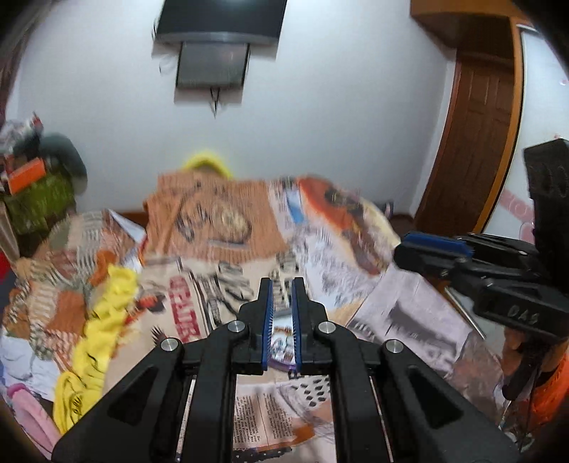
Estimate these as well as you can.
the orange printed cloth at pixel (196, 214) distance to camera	539 mm
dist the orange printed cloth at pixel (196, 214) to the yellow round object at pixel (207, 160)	865 mm
